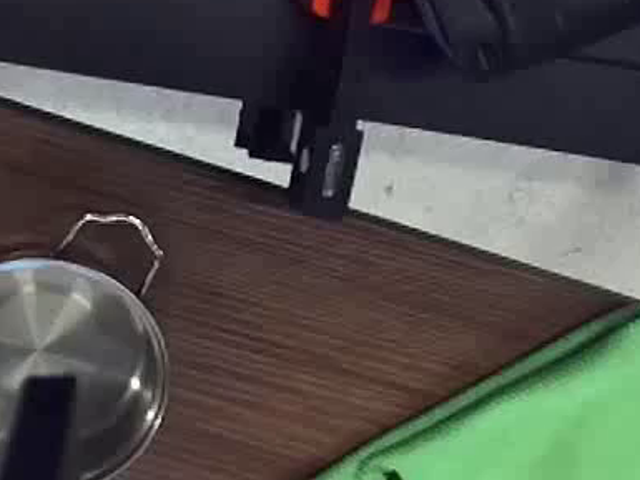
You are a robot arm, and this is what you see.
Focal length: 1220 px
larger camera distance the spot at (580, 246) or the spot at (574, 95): spot at (580, 246)
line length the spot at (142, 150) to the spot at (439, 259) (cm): 12.9
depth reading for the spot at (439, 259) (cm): 50.0
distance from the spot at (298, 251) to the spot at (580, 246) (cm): 84.0
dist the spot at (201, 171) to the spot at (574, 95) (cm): 14.7
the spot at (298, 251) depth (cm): 48.8
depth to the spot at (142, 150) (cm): 46.3
